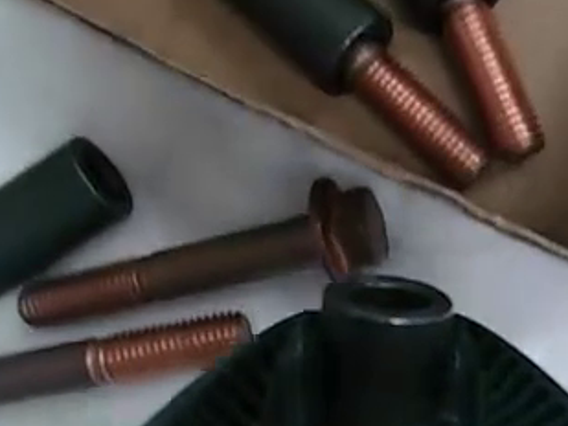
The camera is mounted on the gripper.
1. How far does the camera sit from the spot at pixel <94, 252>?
0.194 m
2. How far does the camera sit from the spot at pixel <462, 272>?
0.166 m
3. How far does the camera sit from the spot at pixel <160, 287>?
0.175 m
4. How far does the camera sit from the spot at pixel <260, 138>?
0.188 m
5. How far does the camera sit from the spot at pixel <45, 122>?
0.207 m
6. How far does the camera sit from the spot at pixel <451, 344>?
0.123 m
